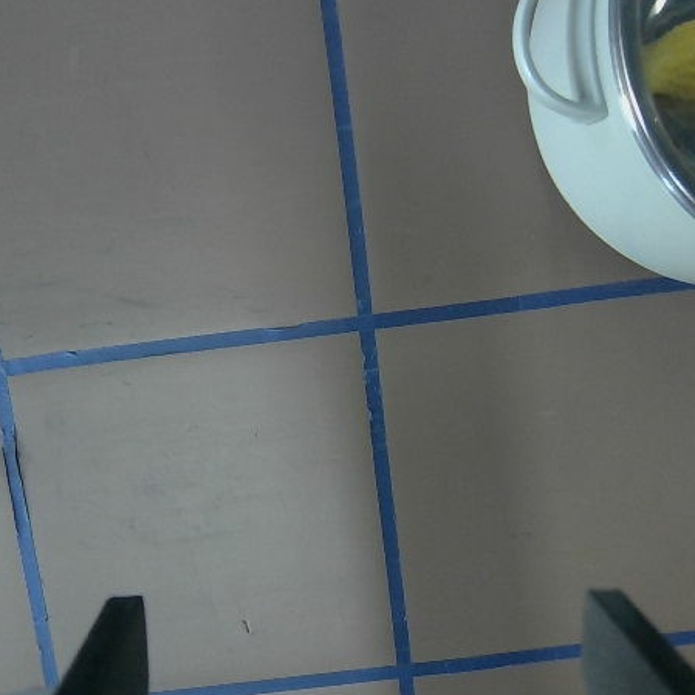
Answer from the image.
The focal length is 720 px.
Aligning the TCP with the pot @ (624, 211) requires a shift to the right.
To be aimed dead at the pot @ (624, 211), I should move in my camera view up.
Measured along the approach axis, the fingertips are short of the pot @ (624, 211) by 21 cm.
